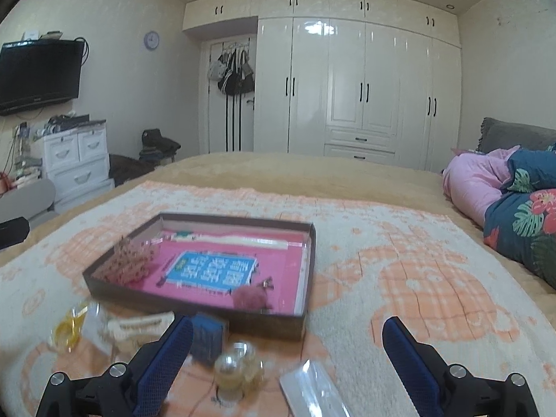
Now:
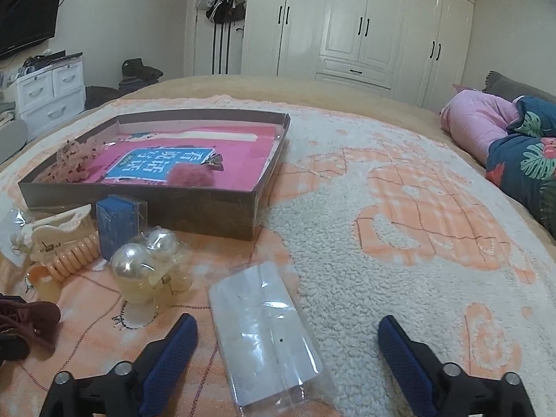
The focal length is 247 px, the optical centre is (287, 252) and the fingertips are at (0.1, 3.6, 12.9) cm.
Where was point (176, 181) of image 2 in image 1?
[242, 302]
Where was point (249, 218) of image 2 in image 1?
[300, 330]
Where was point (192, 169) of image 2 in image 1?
[252, 292]
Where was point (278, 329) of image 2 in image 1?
[327, 401]
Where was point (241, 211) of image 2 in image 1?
[294, 326]
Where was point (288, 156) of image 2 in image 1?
[316, 265]
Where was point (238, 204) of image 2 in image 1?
[292, 322]
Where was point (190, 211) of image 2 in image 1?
[257, 324]
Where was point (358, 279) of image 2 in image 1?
[372, 365]
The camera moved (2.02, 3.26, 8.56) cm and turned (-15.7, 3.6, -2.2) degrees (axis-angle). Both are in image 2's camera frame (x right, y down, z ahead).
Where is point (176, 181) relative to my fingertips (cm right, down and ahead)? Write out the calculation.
In image 1: (242, 302)
Lens distortion: too large to triangulate
Estimated depth ≈ 17.1 cm
Right of the camera ≈ -8.6 cm
Down from the camera ≈ -5.5 cm
From the fingertips = (right, down, depth) − fingertips = (-8.6, -5.5, 17.1) − (0.1, 3.6, 12.9) = (-8.7, -9.1, 4.2) cm
Would the fingertips close on that exact spot? no
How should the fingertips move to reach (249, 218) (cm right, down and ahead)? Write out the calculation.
In image 1: (300, 330)
Lens distortion: too large to triangulate
Estimated depth ≈ 16.0 cm
Right of the camera = (x − centre x) × depth / focal length = (249 − 287) × 16.0 / 247 = -2.5 cm
Down from the camera = (y − centre y) × depth / focal length = (218 − 252) × 16.0 / 247 = -2.2 cm
From the fingertips = (right, down, depth) − fingertips = (-2.5, -2.2, 16.0) − (0.1, 3.6, 12.9) = (-2.6, -5.8, 3.1) cm
Would the fingertips close on that exact spot? no
